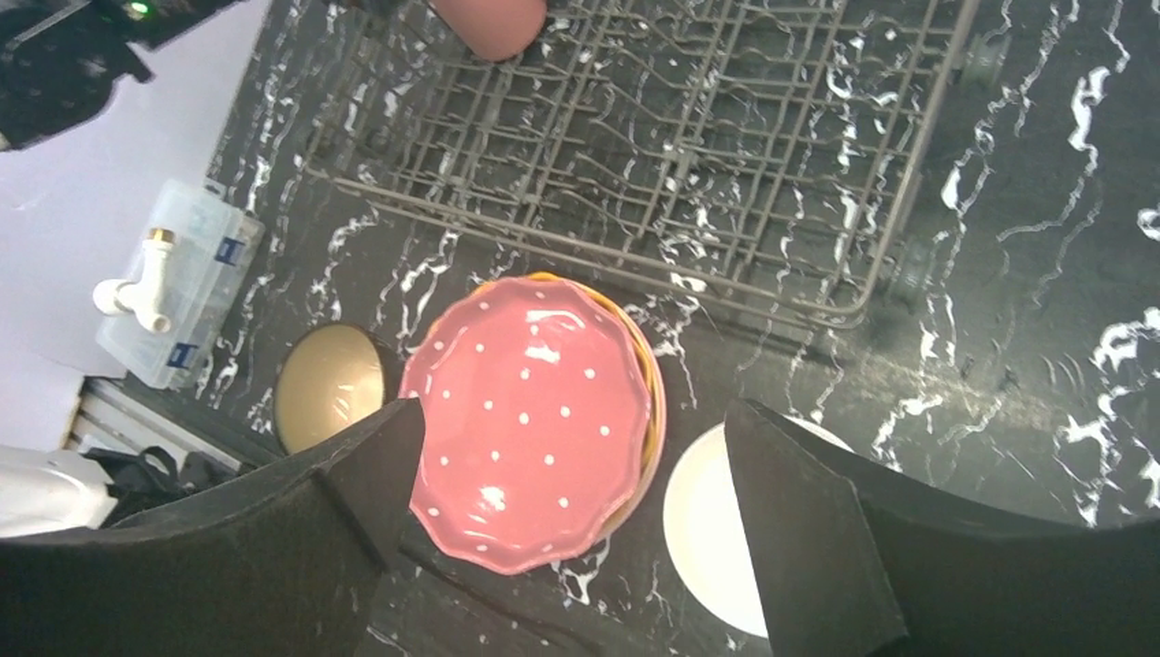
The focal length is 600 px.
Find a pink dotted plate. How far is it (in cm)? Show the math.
Position in the image: (521, 372)
Opposite edges: (515, 278), (539, 564)
Apparent size = √((539 − 515)² + (564 − 278)²) = 287 px
Actual size ≈ 19.3 cm
Distance from the camera = focal length × actual size / apparent size = 600 × 19.3 / 287 = 40.3 cm
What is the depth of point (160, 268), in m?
0.596
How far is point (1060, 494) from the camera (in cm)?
32.4
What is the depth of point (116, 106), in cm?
65.3
